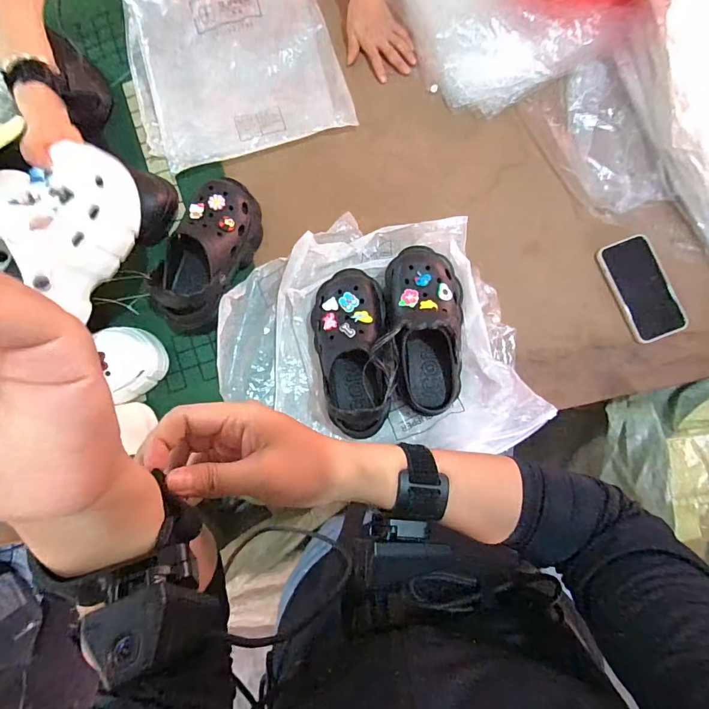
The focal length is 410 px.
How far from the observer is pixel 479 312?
0.61 metres

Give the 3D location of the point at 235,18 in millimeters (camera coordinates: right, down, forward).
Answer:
(-202, -569, 694)

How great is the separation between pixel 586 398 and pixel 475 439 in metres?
0.20

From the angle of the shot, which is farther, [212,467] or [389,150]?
[389,150]

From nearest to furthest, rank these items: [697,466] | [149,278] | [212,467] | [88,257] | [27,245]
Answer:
[212,467], [27,245], [88,257], [149,278], [697,466]

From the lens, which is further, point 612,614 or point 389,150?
point 389,150

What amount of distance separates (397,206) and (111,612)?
667 mm

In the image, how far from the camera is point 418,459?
288 mm

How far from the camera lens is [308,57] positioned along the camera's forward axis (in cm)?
69.6

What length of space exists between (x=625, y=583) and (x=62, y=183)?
0.62m

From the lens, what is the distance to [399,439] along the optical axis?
619mm

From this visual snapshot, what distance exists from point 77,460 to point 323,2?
2.917ft

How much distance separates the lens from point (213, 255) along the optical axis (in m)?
0.59

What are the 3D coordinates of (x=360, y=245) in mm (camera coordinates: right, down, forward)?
(9, -172, 649)

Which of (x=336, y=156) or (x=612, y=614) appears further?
(x=336, y=156)

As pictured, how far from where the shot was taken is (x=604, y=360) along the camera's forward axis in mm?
639

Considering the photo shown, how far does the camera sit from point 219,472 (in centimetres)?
23.4

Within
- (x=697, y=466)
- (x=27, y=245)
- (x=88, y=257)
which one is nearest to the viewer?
(x=27, y=245)

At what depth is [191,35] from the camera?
69.7cm

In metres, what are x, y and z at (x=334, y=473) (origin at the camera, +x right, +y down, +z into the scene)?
(-0.013, 0.076, 0.260)

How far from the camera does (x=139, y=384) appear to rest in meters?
0.60

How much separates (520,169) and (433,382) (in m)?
0.38

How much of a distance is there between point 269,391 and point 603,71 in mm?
742
